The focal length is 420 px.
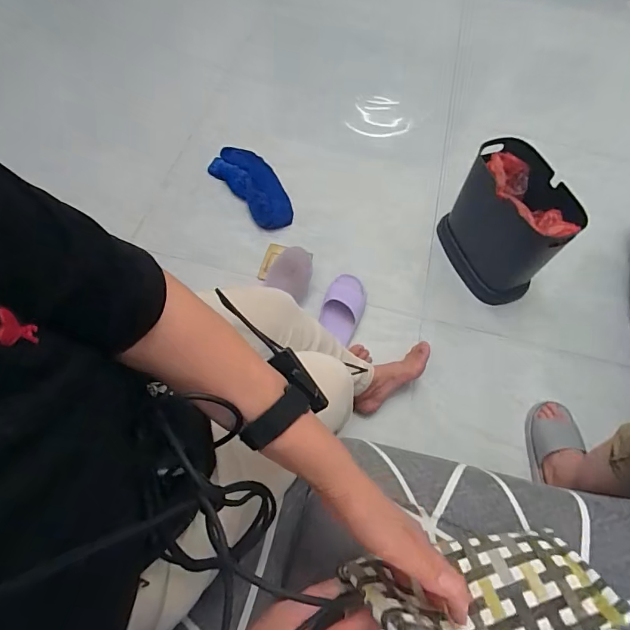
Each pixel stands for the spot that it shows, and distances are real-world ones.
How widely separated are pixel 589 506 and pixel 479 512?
161 mm

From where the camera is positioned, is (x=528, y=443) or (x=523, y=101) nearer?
(x=528, y=443)

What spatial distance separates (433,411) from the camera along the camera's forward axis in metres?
1.019

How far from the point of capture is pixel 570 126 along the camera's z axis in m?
1.544

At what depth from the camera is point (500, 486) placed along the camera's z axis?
508 mm

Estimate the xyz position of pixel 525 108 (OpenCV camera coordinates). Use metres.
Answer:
(0.793, -0.780, 1.595)

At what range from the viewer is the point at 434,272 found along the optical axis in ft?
3.987

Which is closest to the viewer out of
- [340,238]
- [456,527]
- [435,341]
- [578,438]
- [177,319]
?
[177,319]

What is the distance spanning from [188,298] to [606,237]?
4.532ft

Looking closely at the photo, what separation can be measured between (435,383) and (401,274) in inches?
13.07

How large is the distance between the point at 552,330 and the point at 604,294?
0.213 metres

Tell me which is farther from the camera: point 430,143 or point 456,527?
point 430,143

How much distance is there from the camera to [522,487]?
0.511 m

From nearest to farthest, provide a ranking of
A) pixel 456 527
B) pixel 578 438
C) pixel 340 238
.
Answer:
1. pixel 456 527
2. pixel 578 438
3. pixel 340 238

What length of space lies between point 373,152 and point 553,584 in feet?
6.113

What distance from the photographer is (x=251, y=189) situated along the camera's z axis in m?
1.230

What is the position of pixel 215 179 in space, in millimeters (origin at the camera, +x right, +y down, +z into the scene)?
(-296, -403, 1262)

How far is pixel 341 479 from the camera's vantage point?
349 millimetres

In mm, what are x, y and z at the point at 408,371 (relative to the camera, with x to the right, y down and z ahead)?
(207, 126, 932)

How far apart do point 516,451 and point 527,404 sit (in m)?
0.134

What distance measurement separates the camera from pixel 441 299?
116.5 cm

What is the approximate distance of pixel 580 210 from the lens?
0.935m

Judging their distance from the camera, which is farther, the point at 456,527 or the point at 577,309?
the point at 577,309
